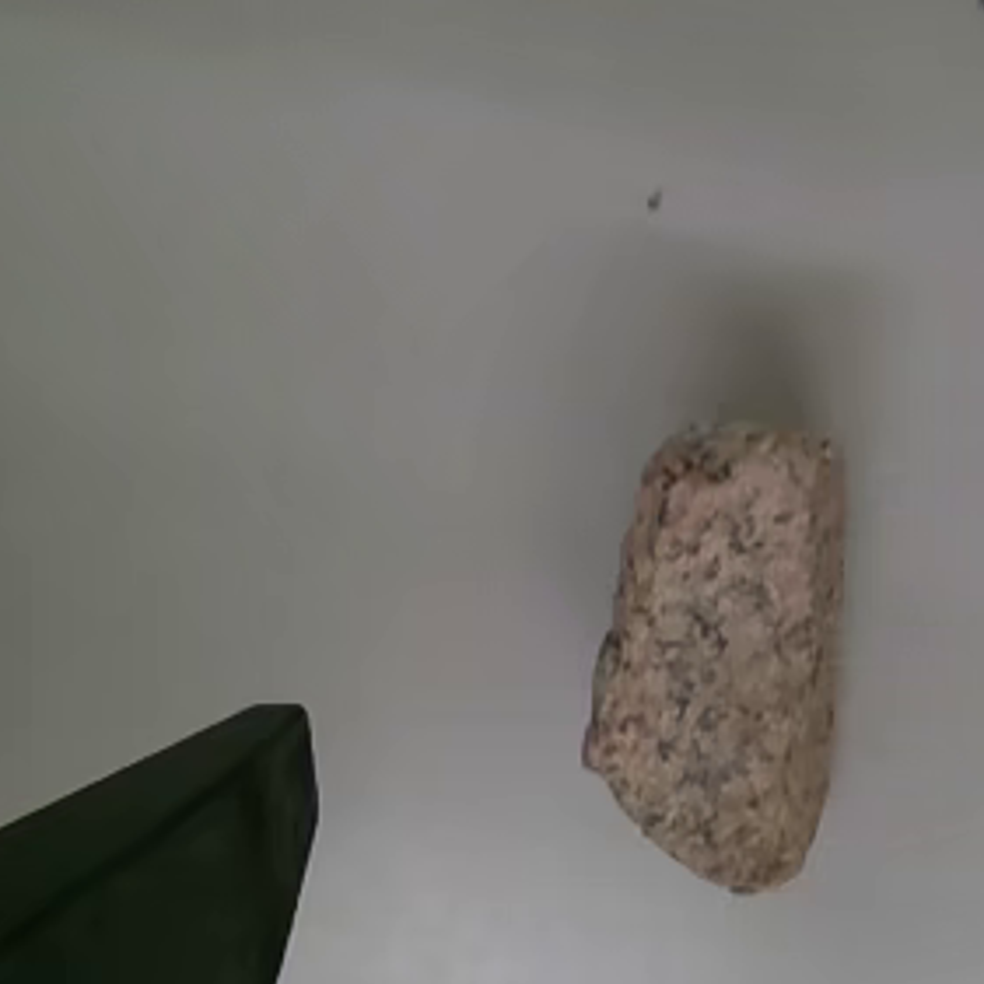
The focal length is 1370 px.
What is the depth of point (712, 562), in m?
0.16
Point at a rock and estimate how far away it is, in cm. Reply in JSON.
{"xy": [712, 688], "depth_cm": 16.8}
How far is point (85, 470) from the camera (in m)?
0.21
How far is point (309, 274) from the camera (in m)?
0.20
